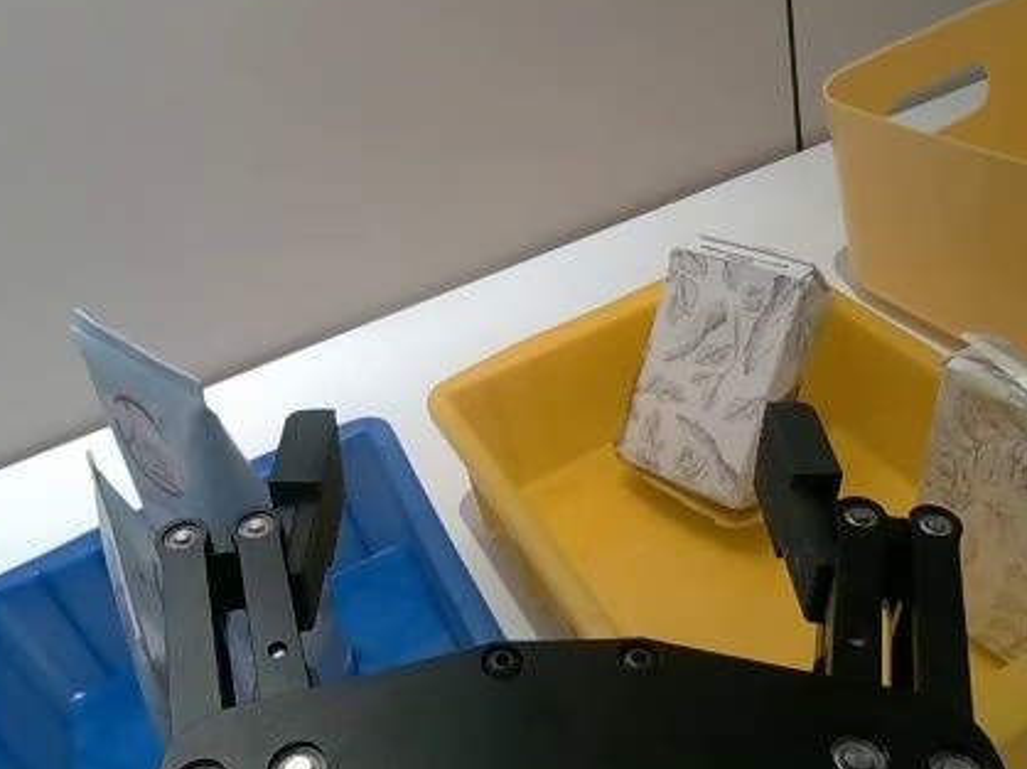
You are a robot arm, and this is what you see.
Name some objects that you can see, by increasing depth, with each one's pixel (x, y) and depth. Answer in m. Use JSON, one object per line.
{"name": "light blue packet", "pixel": [183, 463], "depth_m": 0.285}
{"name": "white floral package", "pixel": [733, 327], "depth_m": 0.383}

